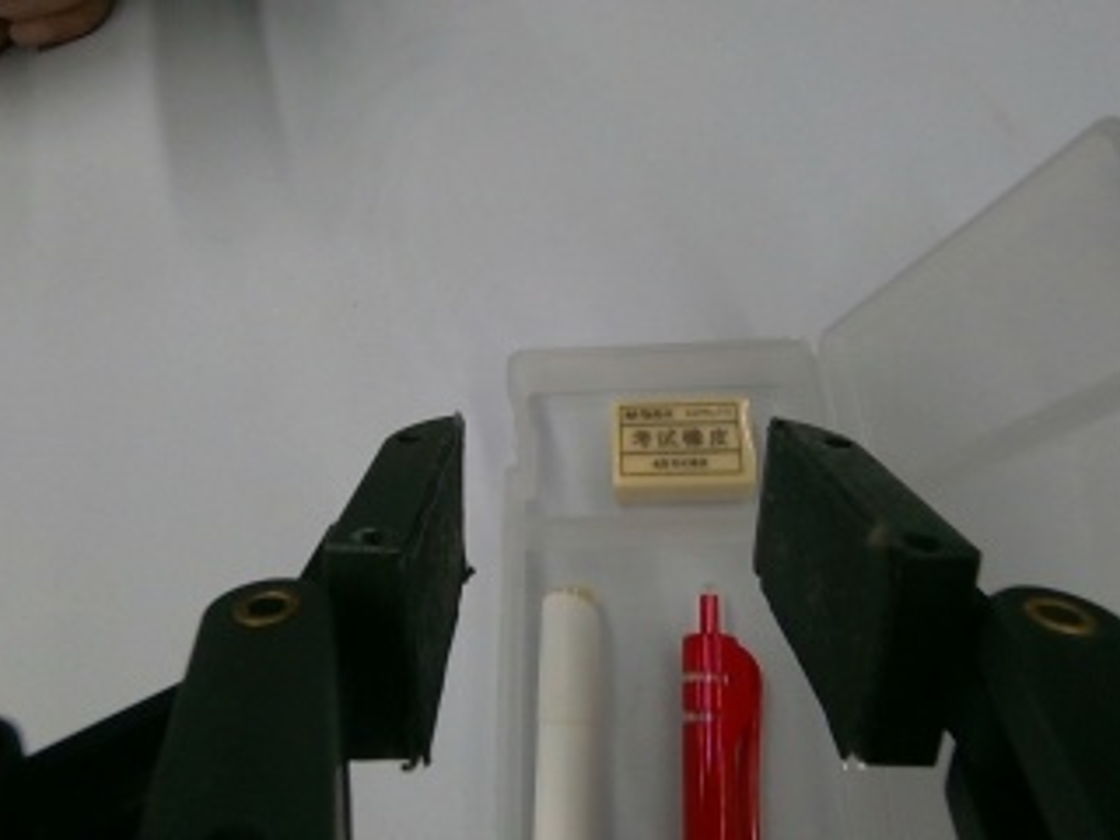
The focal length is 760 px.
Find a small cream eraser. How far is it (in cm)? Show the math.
Pixel: (680, 439)
Endpoints: (682, 397), (686, 498)
Span in the image = √((686 − 682)² + (498 − 397)²) = 101 px
Physical span ≈ 2.4 cm
Depth = focal length × physical span ÷ span in the image = 760 × 2.4 ÷ 101 = 18.1 cm
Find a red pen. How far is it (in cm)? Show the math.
Pixel: (722, 673)
Endpoints: (684, 715), (757, 715)
Span in the image = 757 − 684 = 73 px
Physical span ≈ 1.4 cm
Depth = focal length × physical span ÷ span in the image = 760 × 1.4 ÷ 73 = 14.6 cm
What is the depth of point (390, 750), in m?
0.077
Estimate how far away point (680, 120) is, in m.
0.233
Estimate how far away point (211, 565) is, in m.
0.188
